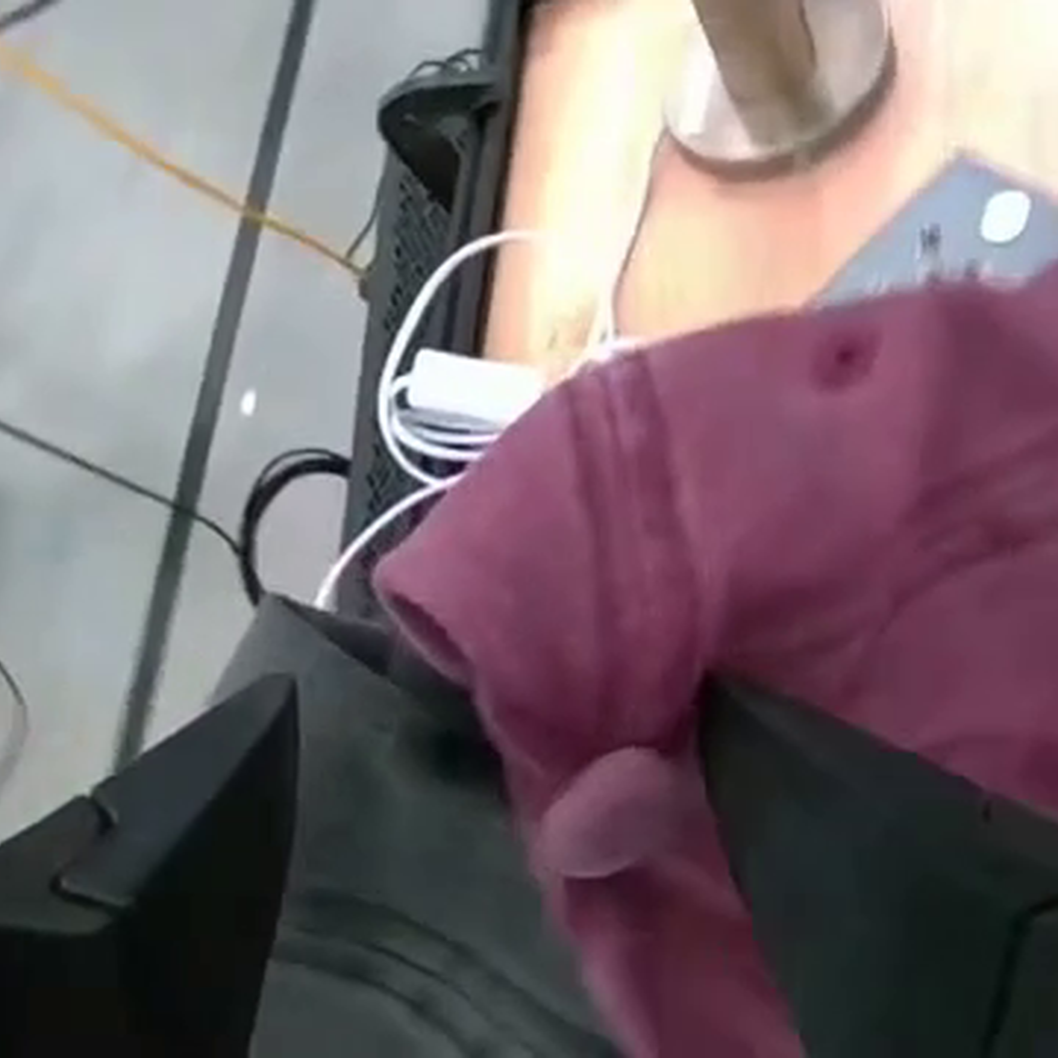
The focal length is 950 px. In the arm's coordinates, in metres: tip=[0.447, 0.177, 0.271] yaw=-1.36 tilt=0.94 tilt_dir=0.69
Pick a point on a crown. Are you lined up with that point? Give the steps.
Crown: pixel (621, 809)
Where the gripper would land, going straight down: (508, 710)
Offset right in the picture ≈ 0.007 m
Offset up in the picture ≈ -0.010 m
Picture right, in the arm's axes = (cos(yaw), sin(yaw)) = (cos(-1.36), sin(-1.36)) = (0.209, -0.978)
Picture up, in the arm's axes = (-sin(yaw), cos(yaw)) = (0.978, 0.209)
Move = offset right × picture right + offset up × picture up = 0.007 × (0.209, -0.978) + (-0.010) × (0.978, 0.209) = (-0.008, -0.009) m
Target = tip + move = (0.447, 0.177) + (-0.008, -0.009) = (0.439, 0.168) m
Length of the move = √((-0.008)² + (-0.009)²) = 0.012 m
Lined up (within 0.02 m)? 0.012 < 0.02, so yes
